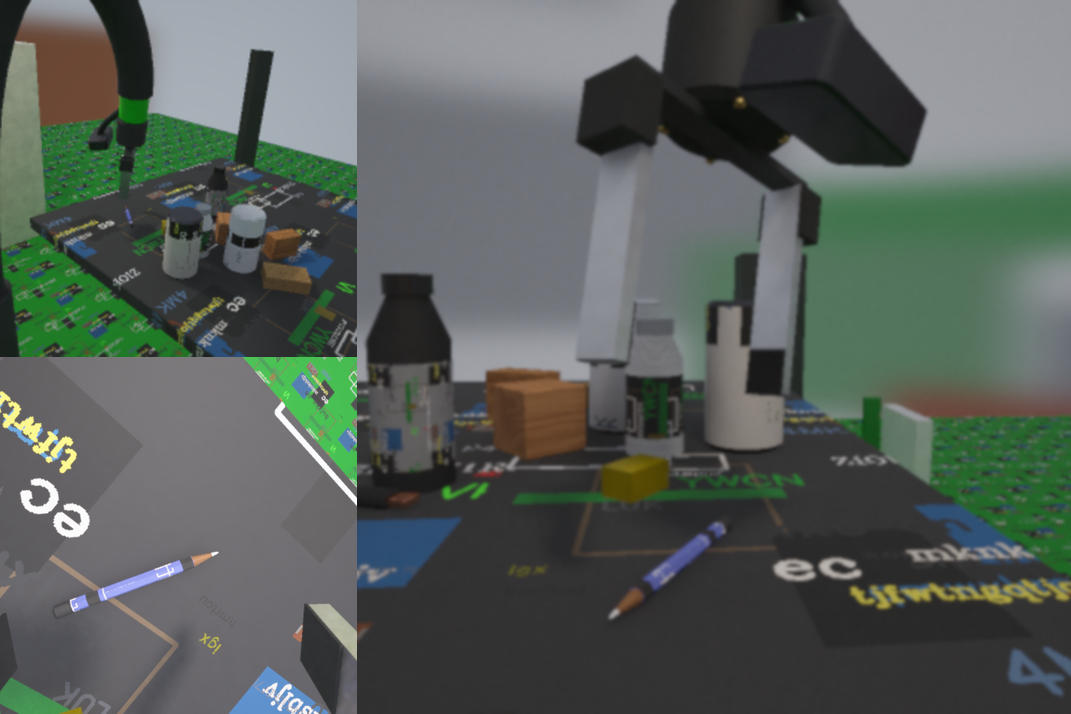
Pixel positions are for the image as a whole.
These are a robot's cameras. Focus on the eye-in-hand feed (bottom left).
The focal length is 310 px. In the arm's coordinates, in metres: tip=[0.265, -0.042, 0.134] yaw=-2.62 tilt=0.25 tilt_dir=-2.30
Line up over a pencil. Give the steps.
Pencil: pixel (129, 584)
Spot straight below the gripper: (133, 567)
Error right in the picture ≈ -0.004 m
Error up in the picture ≈ -0.008 m
Picture right, in the arm's axes = (cos(yaw), sin(yaw)) = (cos(-2.62), sin(-2.62)) = (-0.867, -0.498)
Picture up, in the arm's axes = (-sin(yaw), cos(yaw)) = (0.498, -0.867)
Move = error right × picture right + error up × picture up = -0.004 × (-0.867, -0.498) + (-0.008) × (0.498, -0.867) = (-0.001, 0.009) m
Goal = tip + move = (0.265, -0.042) + (-0.001, 0.009) = (0.264, -0.033) m
Distance to move = √((-0.001)² + 0.009²) = 0.009 m
Lined up to begin with (within 0.02 m)? 0.009 < 0.02, so yes
